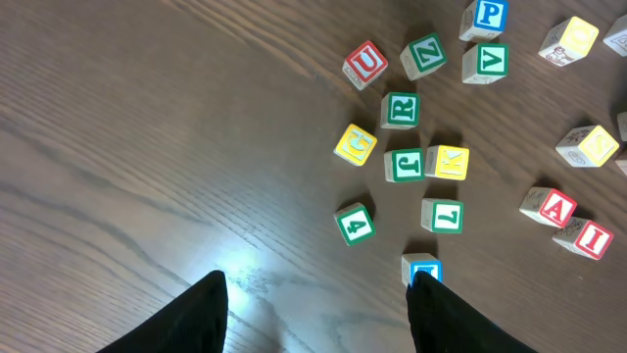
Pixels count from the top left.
How far is the yellow block at x=600, y=145 laterally from where the fingertips are? Reply in plain English.
=> About 274 millimetres to the right.
Is the cube at x=584, y=236 to the gripper's left or to its right? Reply in plain English.
=> Right, that's it.
How far should I advance the hand so its fingertips are level with the yellow block at x=600, y=145? Reply in plain English.
=> That'd be 215 millimetres.
